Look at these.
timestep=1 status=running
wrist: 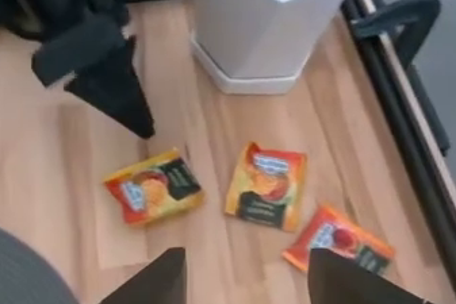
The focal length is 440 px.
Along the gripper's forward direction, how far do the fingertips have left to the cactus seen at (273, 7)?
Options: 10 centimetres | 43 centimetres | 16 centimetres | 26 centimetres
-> 26 centimetres
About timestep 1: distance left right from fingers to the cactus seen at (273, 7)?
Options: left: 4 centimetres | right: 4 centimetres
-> right: 4 centimetres
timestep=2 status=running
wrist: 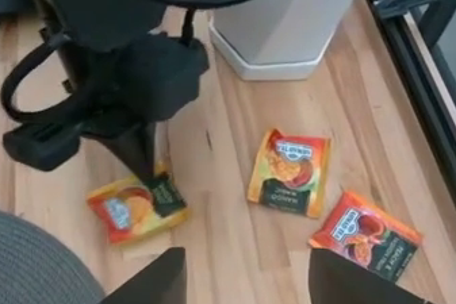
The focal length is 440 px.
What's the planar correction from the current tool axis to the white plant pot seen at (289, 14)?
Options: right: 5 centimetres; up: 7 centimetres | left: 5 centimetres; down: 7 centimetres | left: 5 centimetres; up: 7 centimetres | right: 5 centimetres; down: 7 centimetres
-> right: 5 centimetres; up: 7 centimetres
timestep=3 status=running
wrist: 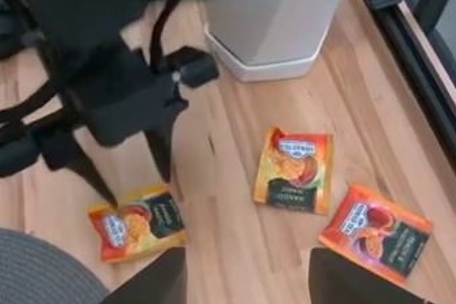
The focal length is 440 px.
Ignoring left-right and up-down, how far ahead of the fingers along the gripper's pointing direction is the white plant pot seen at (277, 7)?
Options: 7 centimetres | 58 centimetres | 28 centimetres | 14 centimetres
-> 28 centimetres
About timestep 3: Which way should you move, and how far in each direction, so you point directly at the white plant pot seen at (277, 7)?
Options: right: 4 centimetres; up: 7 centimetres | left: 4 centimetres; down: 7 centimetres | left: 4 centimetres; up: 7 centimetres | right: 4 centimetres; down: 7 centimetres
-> right: 4 centimetres; up: 7 centimetres
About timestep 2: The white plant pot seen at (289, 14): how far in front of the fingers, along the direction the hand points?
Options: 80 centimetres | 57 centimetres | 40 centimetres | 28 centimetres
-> 28 centimetres
